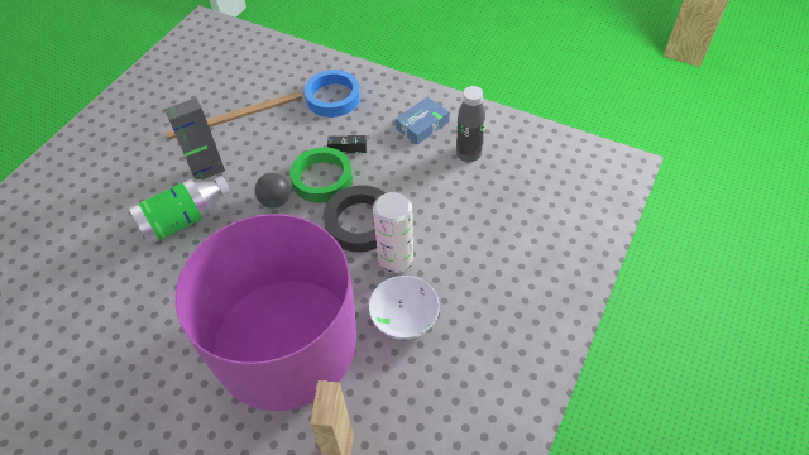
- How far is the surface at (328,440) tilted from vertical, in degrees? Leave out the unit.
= 0
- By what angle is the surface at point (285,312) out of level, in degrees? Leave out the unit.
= 0
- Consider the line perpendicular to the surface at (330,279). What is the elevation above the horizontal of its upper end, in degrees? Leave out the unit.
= 3
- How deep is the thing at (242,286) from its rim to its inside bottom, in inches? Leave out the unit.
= 6.1
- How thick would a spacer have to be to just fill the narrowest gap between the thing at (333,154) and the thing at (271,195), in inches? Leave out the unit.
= 0.3
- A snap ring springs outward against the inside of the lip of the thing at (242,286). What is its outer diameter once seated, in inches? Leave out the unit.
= 8.1
